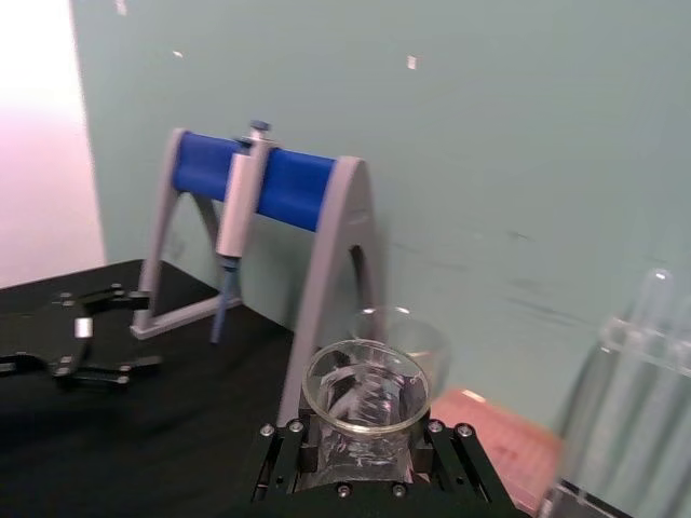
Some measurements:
The image puts the spot at 401,80 at a depth of 419 millimeters.
The spot at 213,384 is at a depth of 490 millimeters.
Of the spot at 347,243 and the spot at 194,275, the more distant from the viewpoint is the spot at 194,275.
A straight line from the spot at 194,275 to the spot at 213,384 would be 330 millimeters long.
The spot at 401,80 lies at a distance from the spot at 347,243 of about 174 millimeters.
The spot at 500,430 sits 382 millimeters from the camera.
